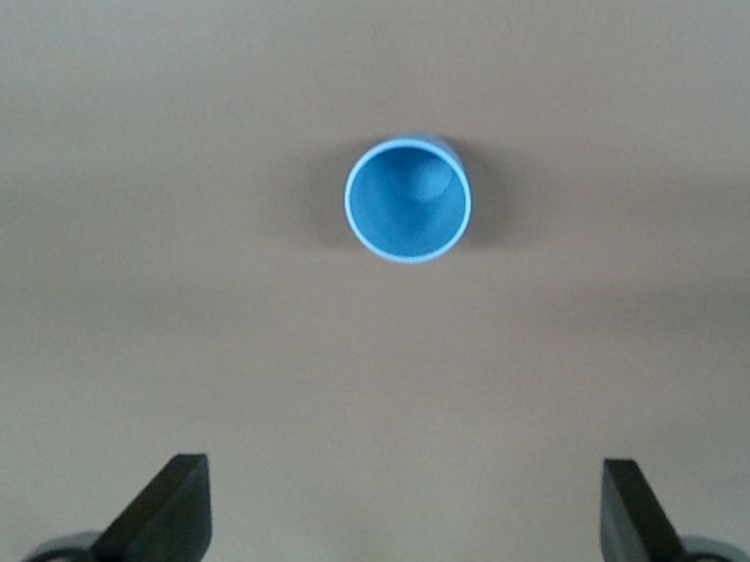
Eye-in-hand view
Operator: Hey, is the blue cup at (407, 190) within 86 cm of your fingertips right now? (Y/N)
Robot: Y
